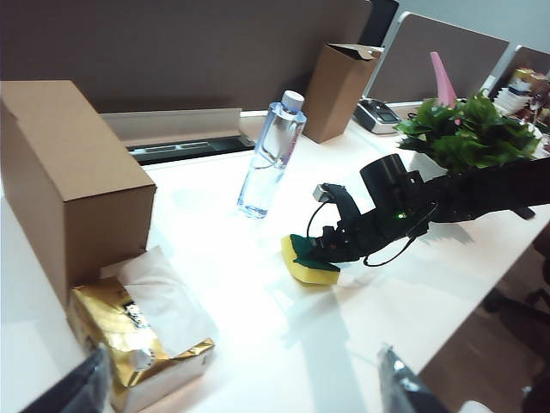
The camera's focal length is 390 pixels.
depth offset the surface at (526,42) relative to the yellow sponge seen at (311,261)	230.6 cm
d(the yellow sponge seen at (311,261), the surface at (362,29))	76.6 cm
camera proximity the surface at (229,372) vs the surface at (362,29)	the surface at (229,372)
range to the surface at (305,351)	52.2 cm
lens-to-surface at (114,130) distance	74.2 cm
